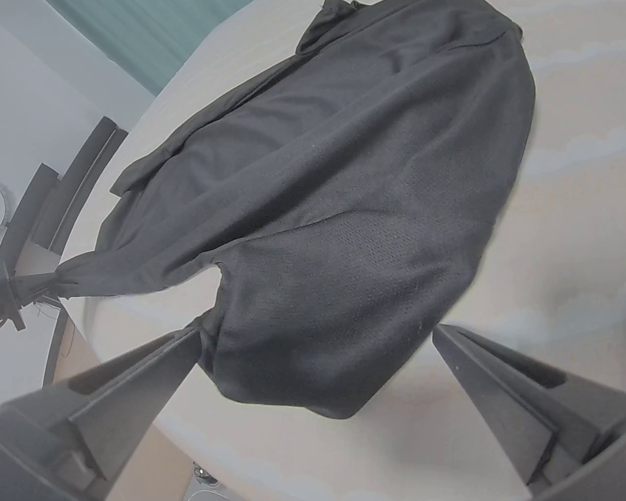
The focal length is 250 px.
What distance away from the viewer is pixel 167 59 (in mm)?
1528

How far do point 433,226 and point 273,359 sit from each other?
3.98 inches

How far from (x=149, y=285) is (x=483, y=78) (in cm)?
32.7

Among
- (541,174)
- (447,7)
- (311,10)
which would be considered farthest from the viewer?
(311,10)

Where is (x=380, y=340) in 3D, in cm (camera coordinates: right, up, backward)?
(2.9, -3.9, -10.8)

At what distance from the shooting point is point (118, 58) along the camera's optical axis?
147.5 centimetres

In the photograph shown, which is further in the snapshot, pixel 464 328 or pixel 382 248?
pixel 382 248

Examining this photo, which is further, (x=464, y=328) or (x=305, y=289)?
(x=305, y=289)

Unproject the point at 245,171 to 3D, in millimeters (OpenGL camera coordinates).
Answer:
(-55, 62, -194)

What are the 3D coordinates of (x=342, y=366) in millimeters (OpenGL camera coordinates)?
(13, -52, -112)

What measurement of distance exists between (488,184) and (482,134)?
0.033m

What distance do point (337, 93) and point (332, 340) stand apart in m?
0.189

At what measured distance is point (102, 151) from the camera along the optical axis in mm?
1668

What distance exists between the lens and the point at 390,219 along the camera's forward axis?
0.125 m

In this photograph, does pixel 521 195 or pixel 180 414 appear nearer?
pixel 521 195

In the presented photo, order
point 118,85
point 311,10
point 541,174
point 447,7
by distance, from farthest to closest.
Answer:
point 118,85
point 311,10
point 447,7
point 541,174

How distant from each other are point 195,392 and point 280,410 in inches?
2.93

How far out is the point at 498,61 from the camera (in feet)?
0.393

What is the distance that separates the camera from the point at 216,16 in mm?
1193

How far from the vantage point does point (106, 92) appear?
1544mm

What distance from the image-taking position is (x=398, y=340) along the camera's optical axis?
0.105 meters

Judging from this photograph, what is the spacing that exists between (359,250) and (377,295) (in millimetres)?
24

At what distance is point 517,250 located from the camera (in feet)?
0.310
